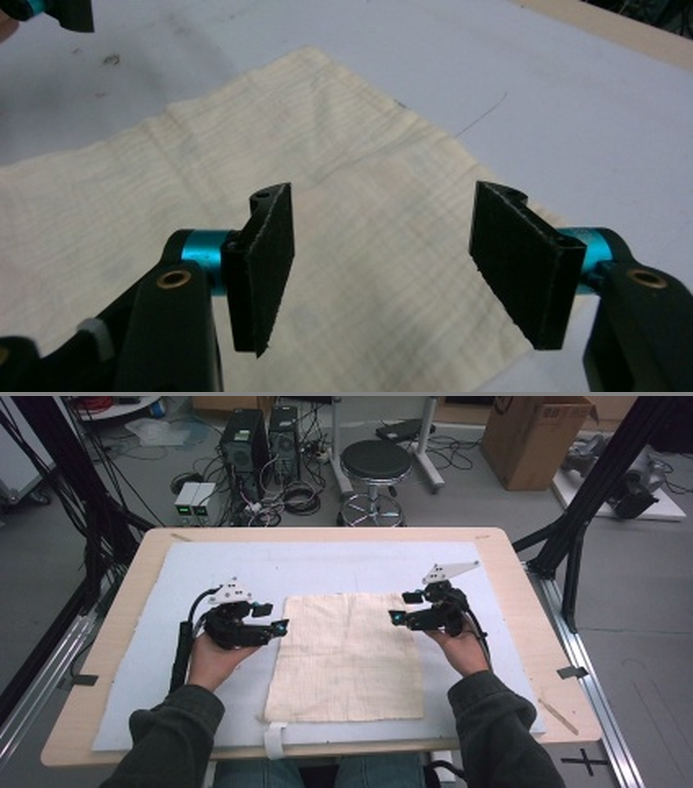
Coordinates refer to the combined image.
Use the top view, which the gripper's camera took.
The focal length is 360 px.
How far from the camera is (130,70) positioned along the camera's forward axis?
33.1 cm

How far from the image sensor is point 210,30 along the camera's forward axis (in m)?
0.360

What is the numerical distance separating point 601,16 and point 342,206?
318 mm

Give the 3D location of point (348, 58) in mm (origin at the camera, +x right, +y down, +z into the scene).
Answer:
(3, -120, 309)

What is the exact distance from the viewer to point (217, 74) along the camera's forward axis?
1.028 feet

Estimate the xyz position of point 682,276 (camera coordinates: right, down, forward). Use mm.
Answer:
(167, 41, 176)

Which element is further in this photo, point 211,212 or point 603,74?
point 603,74

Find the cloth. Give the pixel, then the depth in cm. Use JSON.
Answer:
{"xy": [245, 164], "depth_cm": 24.8}

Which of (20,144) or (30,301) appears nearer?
(30,301)

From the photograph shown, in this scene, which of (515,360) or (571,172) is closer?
(515,360)

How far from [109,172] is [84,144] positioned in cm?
4.6

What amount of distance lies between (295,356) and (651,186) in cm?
22.3

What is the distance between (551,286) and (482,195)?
0.113 ft

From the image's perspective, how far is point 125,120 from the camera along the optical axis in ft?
0.950

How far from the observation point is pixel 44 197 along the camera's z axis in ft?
0.812

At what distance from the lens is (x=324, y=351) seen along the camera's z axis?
171 millimetres

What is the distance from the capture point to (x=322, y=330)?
0.581 feet

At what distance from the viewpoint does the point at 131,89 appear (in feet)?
1.031
